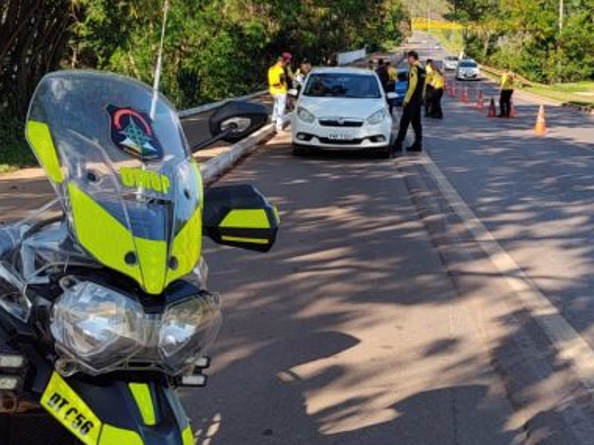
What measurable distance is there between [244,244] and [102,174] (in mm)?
537

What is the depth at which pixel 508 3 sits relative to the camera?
74.7 meters

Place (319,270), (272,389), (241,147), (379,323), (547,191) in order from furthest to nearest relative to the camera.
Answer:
(241,147), (547,191), (319,270), (379,323), (272,389)

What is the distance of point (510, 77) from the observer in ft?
93.1

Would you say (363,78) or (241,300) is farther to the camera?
(363,78)

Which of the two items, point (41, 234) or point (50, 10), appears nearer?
point (41, 234)

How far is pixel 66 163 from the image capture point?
2155 millimetres

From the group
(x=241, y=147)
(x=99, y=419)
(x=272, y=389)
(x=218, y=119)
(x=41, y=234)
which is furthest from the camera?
(x=241, y=147)

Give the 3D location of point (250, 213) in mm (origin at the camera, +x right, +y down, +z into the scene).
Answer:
(-123, -26, 2519)

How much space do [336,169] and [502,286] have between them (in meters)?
8.16

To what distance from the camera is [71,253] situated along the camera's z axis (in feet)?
6.91

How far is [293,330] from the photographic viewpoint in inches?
235

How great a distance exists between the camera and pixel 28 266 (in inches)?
86.3

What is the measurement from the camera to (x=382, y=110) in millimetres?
16522

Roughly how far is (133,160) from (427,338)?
3955 millimetres

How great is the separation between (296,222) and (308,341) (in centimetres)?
415

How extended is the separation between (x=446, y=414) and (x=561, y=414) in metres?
0.59

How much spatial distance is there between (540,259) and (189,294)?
642cm

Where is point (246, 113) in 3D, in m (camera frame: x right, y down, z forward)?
(-0.14, -0.32, 2.67)

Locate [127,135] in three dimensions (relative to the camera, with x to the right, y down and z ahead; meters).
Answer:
(-0.40, -0.21, 2.22)

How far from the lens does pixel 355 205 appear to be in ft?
36.6

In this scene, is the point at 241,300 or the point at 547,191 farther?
the point at 547,191

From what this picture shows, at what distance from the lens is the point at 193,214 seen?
2.21m
